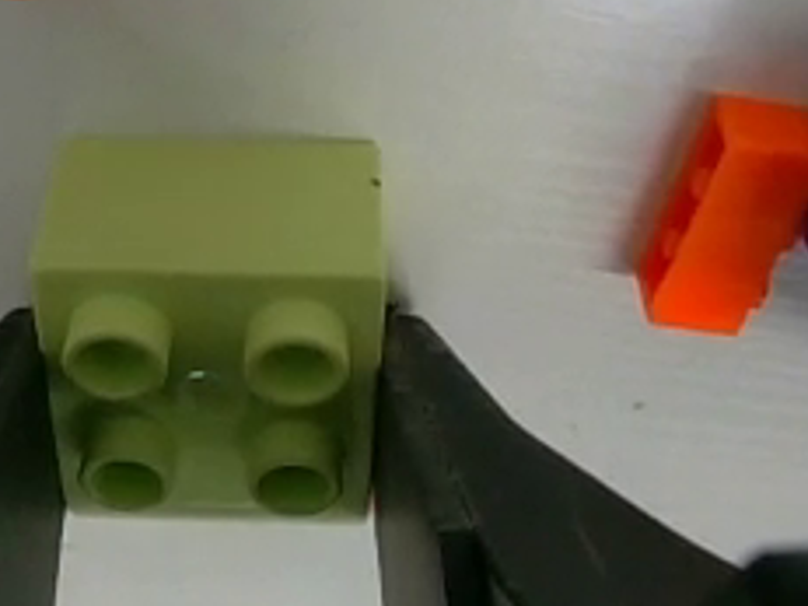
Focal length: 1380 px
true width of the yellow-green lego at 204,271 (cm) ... 3.2
